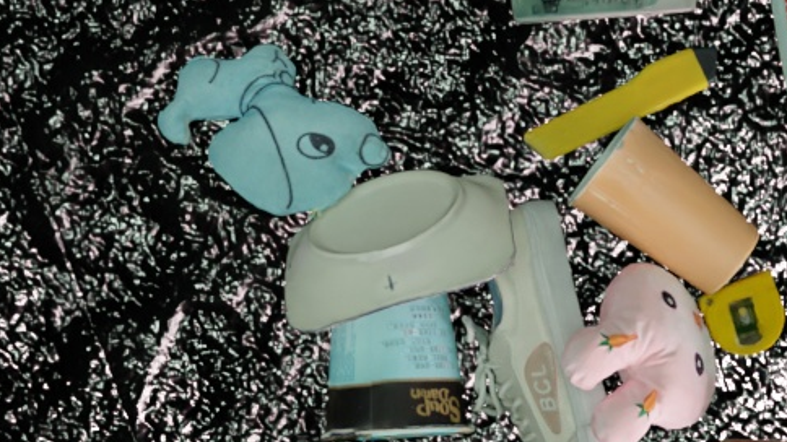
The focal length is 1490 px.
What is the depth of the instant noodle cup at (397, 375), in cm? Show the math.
Opposite edges: (328, 370), (462, 370)
True size ≈ 9.5 cm
Size in pixels = 462 - 328 = 134 px
Distance = focal length * true size / size in pixels = 1490 * 9.5 / 134 = 105.6 cm
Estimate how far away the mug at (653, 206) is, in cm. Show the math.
Opposite edges: (597, 156), (749, 257)
True size ≈ 13.0 cm
Size in pixels = sqrt((749 - 597)^2 + (257 - 156)^2) = 182 px
Distance = focal length * true size / size in pixels = 1490 * 13.0 / 182 = 106.4 cm
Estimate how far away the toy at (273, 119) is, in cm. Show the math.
Opposite edges: (185, 64), (349, 191)
True size ≈ 14.7 cm
Size in pixels = sqrt((349 - 185)^2 + (191 - 64)^2) = 207 px
Distance = focal length * true size / size in pixels = 1490 * 14.7 / 207 = 105.8 cm
